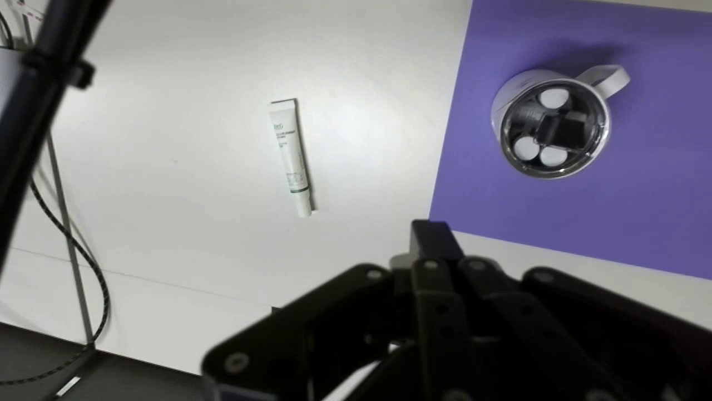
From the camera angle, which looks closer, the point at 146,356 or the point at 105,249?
the point at 105,249

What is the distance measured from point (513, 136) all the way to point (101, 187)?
1.848 ft

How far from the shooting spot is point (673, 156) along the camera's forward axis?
1.377 feet

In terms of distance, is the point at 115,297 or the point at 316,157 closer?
the point at 316,157

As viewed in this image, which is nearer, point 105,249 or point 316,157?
point 316,157

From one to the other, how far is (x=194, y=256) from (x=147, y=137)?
0.593ft

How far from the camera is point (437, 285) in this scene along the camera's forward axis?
0.11 meters

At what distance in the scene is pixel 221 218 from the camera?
569mm

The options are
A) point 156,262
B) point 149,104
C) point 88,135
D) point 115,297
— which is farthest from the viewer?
point 115,297

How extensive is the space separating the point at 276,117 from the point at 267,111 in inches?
0.77

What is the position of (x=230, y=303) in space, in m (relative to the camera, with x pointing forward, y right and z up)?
(0.624, -0.195, -0.154)

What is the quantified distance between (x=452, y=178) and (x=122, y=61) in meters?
0.43

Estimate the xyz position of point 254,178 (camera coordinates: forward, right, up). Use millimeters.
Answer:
(533, -135, 31)

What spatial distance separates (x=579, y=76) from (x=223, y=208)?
451 millimetres

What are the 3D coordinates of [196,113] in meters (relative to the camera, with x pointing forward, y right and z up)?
(0.517, -0.205, 0.113)

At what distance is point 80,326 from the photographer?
2.362ft

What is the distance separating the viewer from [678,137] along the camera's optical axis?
41.2 centimetres

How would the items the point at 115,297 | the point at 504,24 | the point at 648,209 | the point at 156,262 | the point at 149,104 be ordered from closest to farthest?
the point at 504,24
the point at 648,209
the point at 149,104
the point at 156,262
the point at 115,297

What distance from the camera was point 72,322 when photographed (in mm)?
719

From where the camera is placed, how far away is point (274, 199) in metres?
0.54

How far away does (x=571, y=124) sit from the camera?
0.34 meters

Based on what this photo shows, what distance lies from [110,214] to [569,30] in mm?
640

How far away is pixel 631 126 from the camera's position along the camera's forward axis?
417mm
